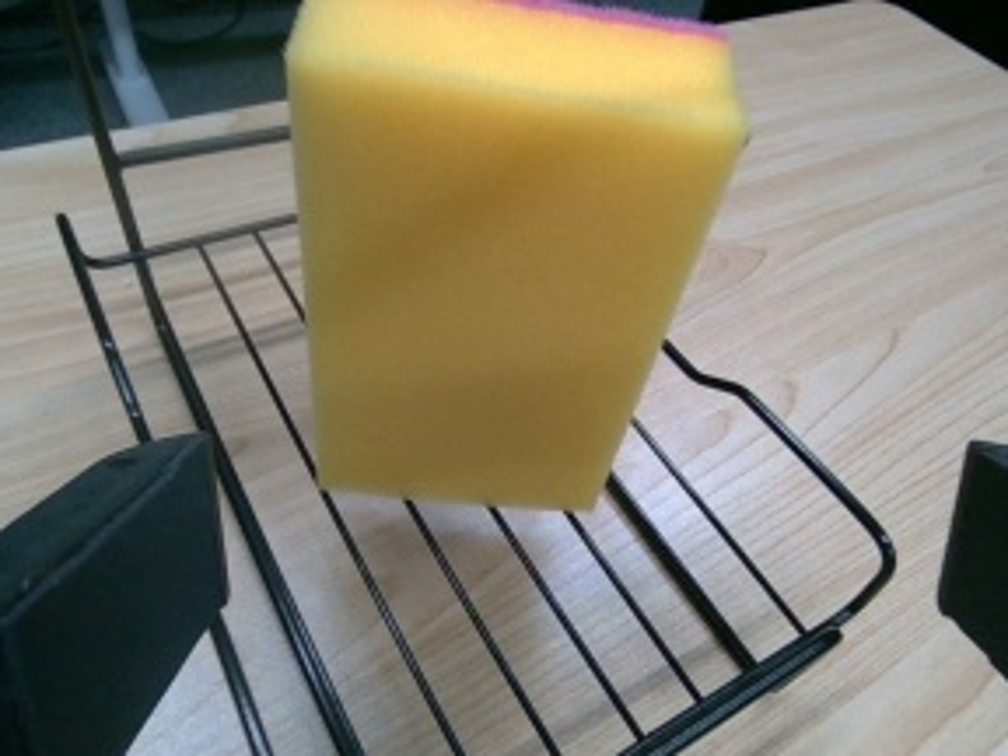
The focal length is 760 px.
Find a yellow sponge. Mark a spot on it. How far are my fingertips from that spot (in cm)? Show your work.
Where the fingertips would meet: at (569, 471), depth ≈ 11.4 cm
Yellow sponge: at (505, 253), depth ≈ 13.0 cm
Ahead = object depth - fingertip depth = 13.0 - 11.4 = 1.6 cm
Right of the fingertips ≈ -0.9 cm
Down from the fingertips ≈ -3.6 cm
Total distance = sqrt(ahead^2 + right^2 + down^2) = sqrt(1.6^2 + (-0.9)^2 + (-3.6)^2) = 4.0 cm
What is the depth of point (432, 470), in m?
0.176
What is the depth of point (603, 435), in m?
0.167
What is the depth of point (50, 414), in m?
0.230
